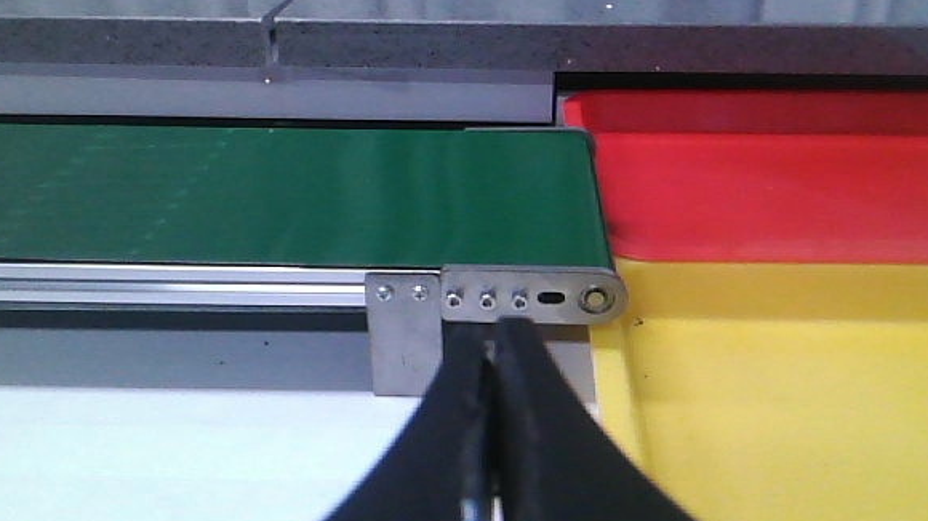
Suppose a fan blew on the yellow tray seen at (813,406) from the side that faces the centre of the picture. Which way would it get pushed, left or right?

right

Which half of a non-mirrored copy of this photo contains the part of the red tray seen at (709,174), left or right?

right

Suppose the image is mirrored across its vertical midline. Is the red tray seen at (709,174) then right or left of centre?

left

